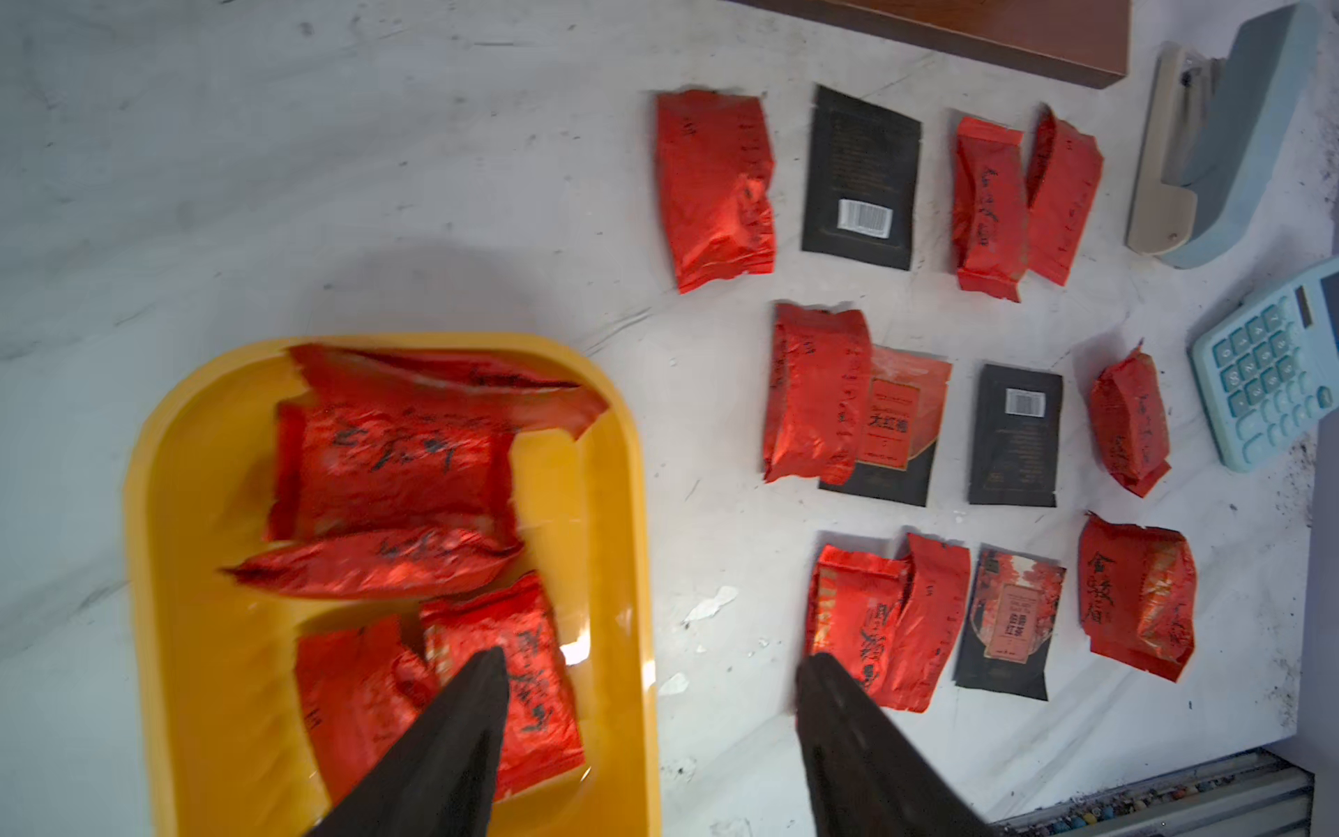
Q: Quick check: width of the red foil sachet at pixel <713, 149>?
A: 54 mm.
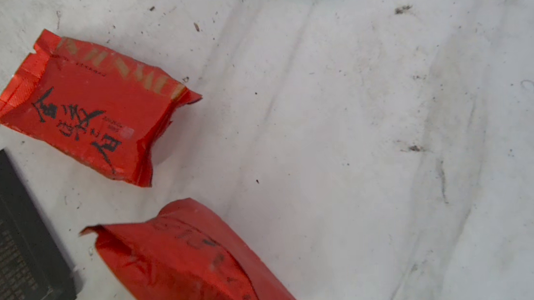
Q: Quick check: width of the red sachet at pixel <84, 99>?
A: 55 mm.
